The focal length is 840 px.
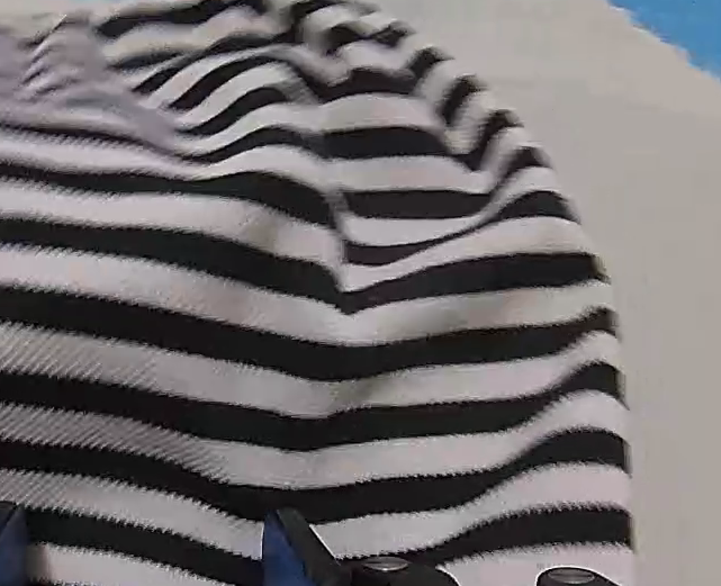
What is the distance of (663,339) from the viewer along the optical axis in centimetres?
25.8

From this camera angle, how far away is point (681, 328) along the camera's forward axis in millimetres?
261

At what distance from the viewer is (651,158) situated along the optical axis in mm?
301

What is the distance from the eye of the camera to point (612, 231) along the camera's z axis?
27.8 centimetres

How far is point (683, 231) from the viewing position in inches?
11.16

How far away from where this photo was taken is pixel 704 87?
329 mm

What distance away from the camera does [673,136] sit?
12.18 inches

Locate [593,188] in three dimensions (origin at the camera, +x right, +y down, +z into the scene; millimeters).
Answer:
(83, -36, 287)

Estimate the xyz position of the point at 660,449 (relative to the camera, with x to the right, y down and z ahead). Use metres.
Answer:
(0.091, 0.044, 0.237)

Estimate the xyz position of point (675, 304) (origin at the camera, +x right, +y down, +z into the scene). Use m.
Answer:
(0.105, 0.003, 0.266)

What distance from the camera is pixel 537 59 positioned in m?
0.32

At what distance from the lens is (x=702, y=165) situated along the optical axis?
30.3 cm
